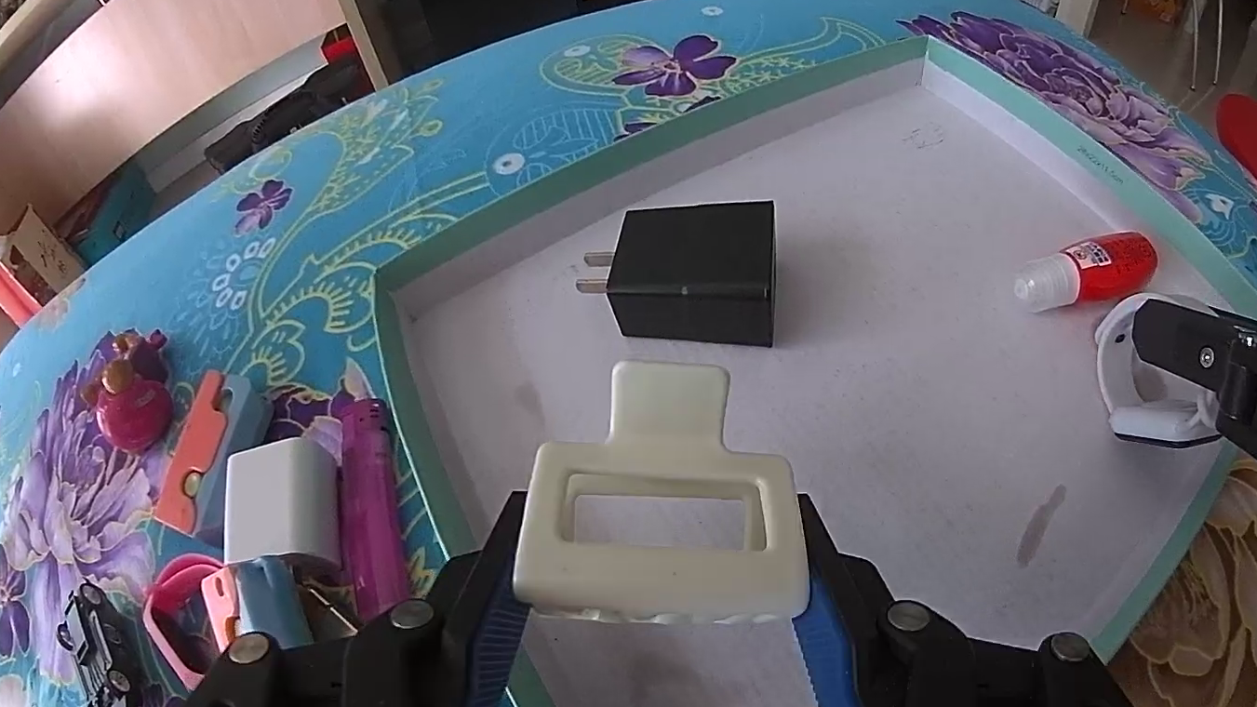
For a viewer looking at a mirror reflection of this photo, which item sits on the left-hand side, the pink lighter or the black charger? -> the black charger
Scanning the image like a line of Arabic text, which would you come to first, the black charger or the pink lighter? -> the black charger
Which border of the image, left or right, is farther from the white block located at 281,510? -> right
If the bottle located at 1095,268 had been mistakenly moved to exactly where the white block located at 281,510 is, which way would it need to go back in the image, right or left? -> right
